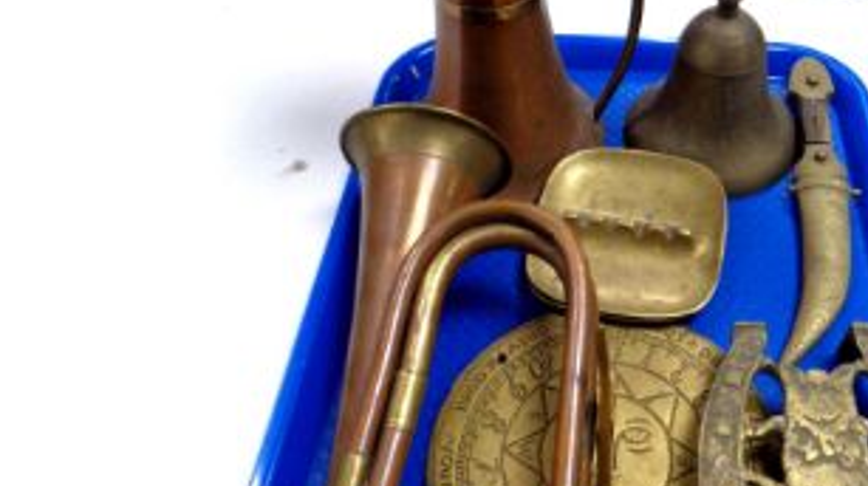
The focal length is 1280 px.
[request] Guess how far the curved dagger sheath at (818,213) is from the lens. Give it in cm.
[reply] Looks like 85.3 cm.
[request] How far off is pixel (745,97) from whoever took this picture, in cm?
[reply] 85.0 cm, roughly.
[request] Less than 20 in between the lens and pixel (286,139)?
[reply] No
